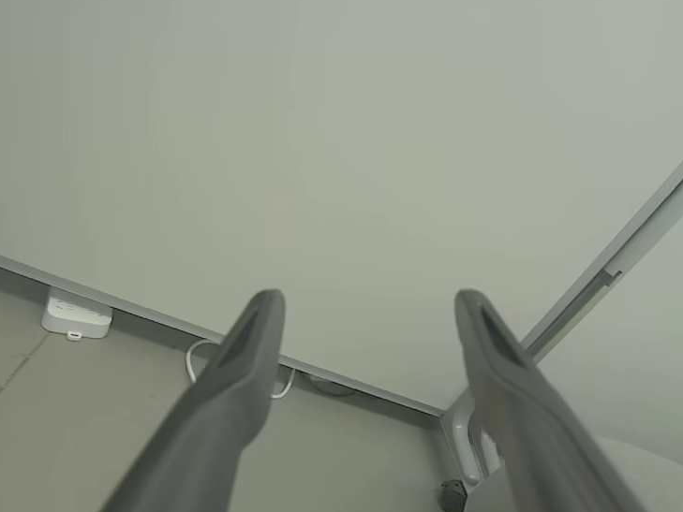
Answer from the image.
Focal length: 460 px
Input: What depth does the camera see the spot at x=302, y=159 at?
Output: 25.7 in.
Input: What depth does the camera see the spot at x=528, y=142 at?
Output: 25.9 in.
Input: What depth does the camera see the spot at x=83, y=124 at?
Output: 24.4 in.
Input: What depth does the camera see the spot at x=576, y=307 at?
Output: 32.1 in.
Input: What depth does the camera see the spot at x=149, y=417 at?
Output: 27.2 in.
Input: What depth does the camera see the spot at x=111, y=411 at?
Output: 26.5 in.
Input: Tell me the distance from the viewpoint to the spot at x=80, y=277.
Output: 28.6 in.
